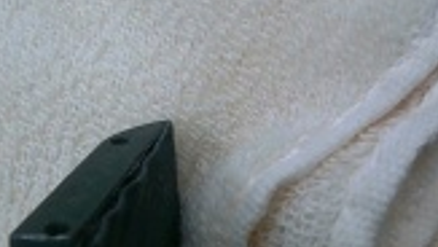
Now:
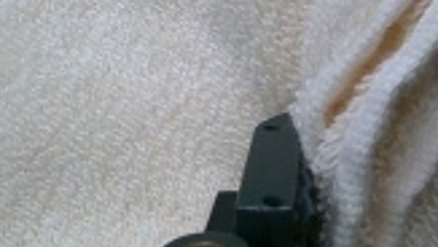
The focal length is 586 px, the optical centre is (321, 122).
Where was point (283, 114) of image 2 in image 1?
moved
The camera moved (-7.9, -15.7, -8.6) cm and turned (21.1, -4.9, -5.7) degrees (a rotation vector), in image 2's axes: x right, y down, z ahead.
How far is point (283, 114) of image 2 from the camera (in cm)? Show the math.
Same point in image 1: it moved, so can't triangulate
Estimated depth ≈ 9.5 cm
